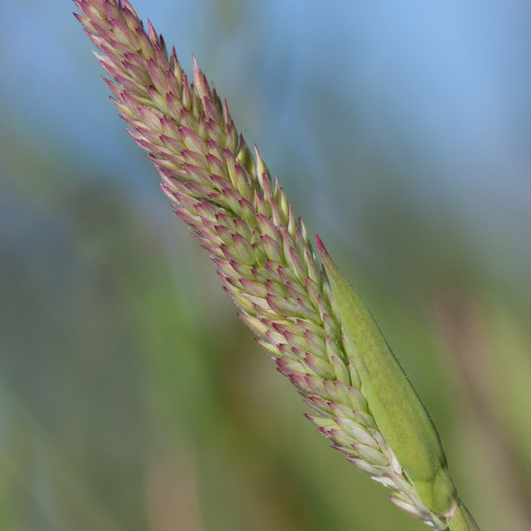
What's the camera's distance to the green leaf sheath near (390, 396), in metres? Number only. 0.10
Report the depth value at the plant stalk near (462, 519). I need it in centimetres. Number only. 9
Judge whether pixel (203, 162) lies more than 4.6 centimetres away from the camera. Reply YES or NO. YES
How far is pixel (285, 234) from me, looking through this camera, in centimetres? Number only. 10
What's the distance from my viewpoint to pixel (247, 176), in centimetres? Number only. 10
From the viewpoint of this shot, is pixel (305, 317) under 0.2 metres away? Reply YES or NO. YES
